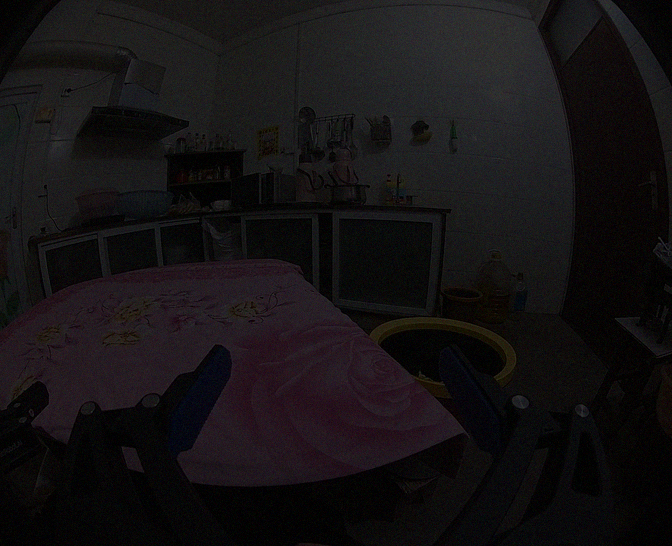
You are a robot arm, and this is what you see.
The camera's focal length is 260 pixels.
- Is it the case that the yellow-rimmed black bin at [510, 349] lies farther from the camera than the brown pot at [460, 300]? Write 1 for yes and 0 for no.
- 0
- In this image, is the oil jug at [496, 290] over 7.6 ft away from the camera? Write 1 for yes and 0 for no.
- 0
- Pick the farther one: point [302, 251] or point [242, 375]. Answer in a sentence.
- Given point [302, 251] and point [242, 375], the farther one from the lens is point [302, 251].
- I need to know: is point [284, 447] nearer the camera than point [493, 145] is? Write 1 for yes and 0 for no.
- 1
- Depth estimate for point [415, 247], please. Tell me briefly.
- The scene depth at point [415, 247] is 4.4 ft.
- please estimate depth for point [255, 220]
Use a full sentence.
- The distance between the camera and point [255, 220] comes out to 5.6 ft.
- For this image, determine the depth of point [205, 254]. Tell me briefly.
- The image puts point [205, 254] at a depth of 6.4 ft.
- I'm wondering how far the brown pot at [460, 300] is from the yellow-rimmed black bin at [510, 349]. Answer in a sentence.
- Measured in 3D, the distance from the yellow-rimmed black bin at [510, 349] to the brown pot at [460, 300] is 3.4 ft.
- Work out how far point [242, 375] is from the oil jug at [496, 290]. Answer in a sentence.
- The segment joining point [242, 375] and the oil jug at [496, 290] has a length of 5.8 ft.
